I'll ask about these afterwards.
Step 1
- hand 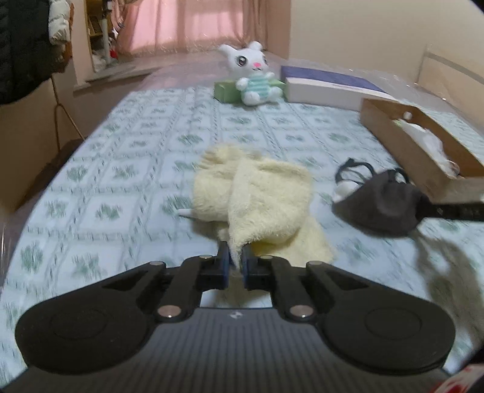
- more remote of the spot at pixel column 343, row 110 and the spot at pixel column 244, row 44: The spot at pixel column 244, row 44
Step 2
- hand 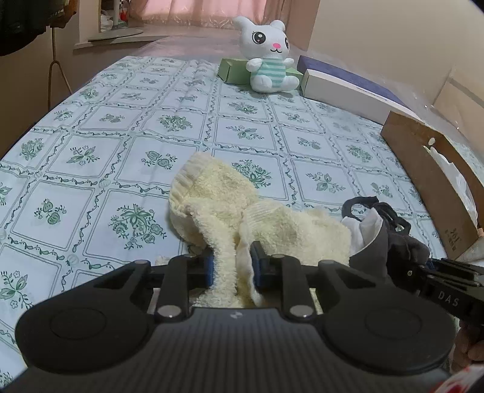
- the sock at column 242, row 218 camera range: 156 millimetres
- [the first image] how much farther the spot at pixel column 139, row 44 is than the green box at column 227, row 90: 1084 millimetres
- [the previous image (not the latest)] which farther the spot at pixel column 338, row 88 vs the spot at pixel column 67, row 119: The spot at pixel column 67, row 119
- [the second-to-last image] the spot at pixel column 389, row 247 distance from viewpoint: 223 millimetres
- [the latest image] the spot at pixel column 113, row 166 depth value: 221 millimetres
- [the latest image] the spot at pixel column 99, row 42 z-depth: 968 millimetres
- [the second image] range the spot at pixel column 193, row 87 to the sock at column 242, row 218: 344 millimetres
